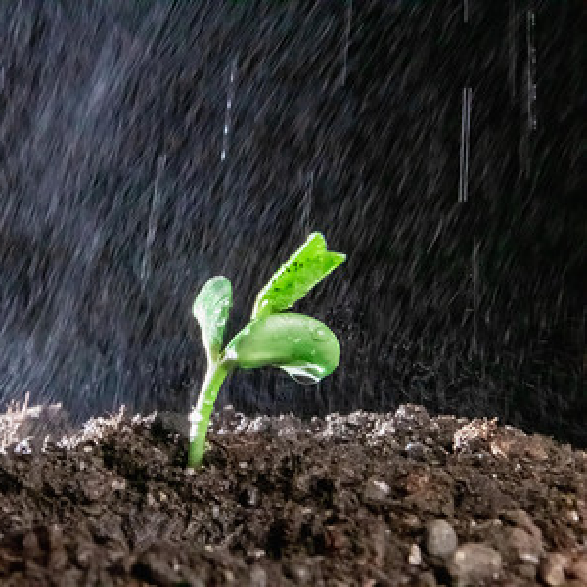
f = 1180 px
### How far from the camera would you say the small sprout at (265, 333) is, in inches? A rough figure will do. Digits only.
12

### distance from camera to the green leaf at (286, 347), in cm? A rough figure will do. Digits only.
30

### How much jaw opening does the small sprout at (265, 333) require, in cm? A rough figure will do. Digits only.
4

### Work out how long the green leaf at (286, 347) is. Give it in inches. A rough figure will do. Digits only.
1

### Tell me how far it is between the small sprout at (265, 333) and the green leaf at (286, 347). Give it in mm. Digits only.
6

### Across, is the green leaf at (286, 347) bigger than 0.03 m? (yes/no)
No

